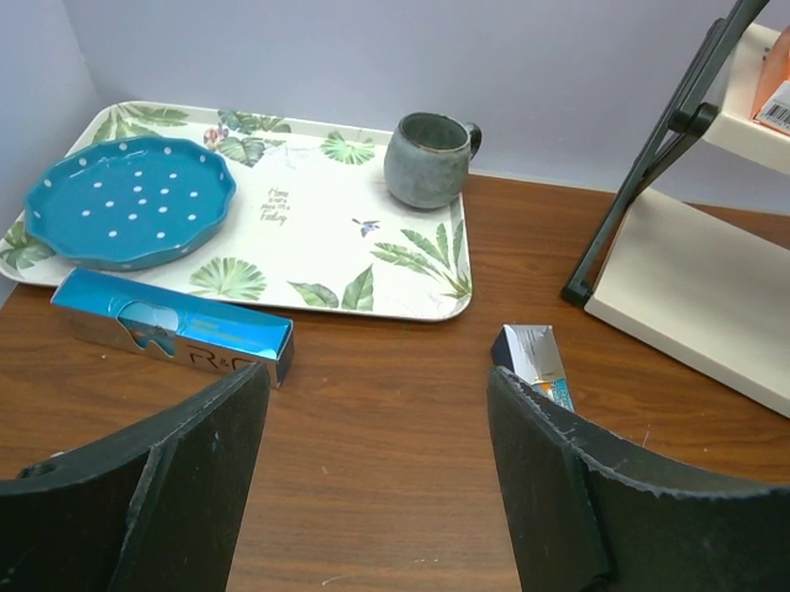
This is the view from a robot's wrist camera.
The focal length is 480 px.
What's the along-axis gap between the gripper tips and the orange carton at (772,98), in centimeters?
23.4 cm.
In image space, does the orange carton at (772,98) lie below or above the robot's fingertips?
Above.
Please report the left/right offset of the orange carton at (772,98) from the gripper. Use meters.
Right by 0.259 m.
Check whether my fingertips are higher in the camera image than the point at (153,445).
Yes.
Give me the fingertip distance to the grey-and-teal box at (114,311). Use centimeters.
31.9 cm.
